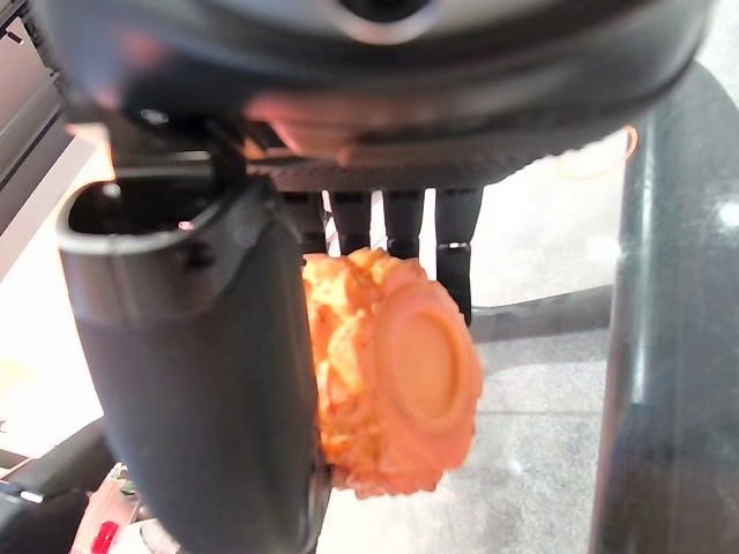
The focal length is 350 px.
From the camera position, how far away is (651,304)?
18.7 centimetres

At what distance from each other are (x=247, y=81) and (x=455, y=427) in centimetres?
9.5

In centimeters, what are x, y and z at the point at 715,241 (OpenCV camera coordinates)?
(17.2, -2.3, 17.1)

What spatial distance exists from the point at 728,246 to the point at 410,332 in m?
0.177

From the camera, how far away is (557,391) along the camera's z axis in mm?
567

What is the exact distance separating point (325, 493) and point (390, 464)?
0.019 m

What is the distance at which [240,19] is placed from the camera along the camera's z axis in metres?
0.039

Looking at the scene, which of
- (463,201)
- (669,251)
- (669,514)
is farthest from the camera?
(669,251)

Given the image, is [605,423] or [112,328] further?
[605,423]

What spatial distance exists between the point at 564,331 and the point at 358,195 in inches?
23.75

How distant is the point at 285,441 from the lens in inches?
2.24

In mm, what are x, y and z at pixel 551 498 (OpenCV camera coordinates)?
(267, 308, 509)

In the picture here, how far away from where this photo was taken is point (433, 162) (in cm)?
6.4

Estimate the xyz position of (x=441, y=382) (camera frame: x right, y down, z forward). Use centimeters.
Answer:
(2.1, 2.7, 10.0)

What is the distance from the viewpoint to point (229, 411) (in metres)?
0.048

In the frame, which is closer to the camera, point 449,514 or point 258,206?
point 258,206

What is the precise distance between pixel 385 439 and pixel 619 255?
212 mm

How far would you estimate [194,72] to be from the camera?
42mm

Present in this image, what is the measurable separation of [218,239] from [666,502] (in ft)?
0.648

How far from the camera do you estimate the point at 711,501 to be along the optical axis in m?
0.129

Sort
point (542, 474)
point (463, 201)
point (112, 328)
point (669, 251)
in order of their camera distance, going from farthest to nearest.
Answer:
point (542, 474), point (669, 251), point (463, 201), point (112, 328)

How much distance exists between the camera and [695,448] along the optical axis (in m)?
0.142
